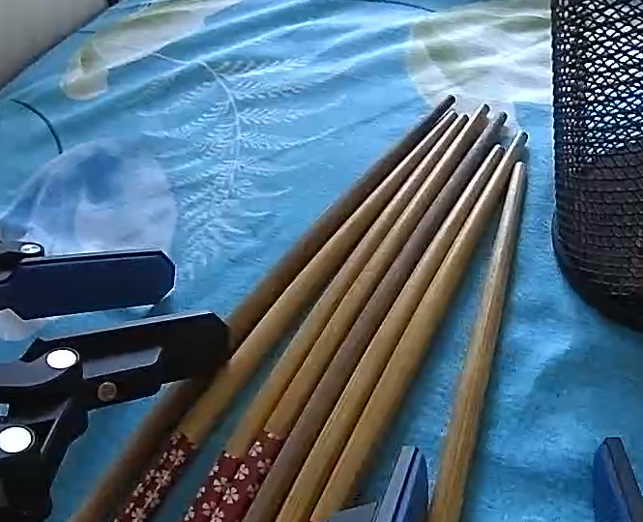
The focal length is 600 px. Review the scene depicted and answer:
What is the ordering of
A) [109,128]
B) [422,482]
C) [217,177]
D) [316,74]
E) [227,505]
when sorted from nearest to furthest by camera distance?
[422,482] < [227,505] < [217,177] < [316,74] < [109,128]

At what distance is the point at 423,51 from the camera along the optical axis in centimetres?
26.5

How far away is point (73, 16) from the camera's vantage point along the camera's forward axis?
0.541 metres

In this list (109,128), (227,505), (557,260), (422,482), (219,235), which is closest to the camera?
(422,482)

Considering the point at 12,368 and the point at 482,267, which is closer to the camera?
the point at 12,368

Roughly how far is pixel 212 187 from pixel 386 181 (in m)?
0.077

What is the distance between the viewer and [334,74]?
0.269 m

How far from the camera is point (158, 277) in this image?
19.1 cm

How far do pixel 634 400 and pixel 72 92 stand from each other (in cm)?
39.3

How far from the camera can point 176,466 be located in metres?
0.147

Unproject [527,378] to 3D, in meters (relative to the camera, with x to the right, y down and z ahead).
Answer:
(0.049, 0.028, 0.135)

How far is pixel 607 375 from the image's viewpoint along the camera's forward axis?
0.418ft

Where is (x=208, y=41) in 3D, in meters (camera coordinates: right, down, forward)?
(-0.078, -0.137, 0.356)

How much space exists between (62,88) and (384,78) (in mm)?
267

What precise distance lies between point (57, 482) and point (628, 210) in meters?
0.175

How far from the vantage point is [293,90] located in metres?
0.272

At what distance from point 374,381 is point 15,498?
0.292ft

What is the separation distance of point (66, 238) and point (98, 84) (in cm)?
16.9

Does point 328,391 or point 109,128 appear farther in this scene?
point 109,128

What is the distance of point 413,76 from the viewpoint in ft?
0.822

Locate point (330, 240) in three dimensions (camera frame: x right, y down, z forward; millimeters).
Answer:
(3, -6, 185)

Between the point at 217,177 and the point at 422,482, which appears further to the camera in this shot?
the point at 217,177

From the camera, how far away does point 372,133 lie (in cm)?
22.8
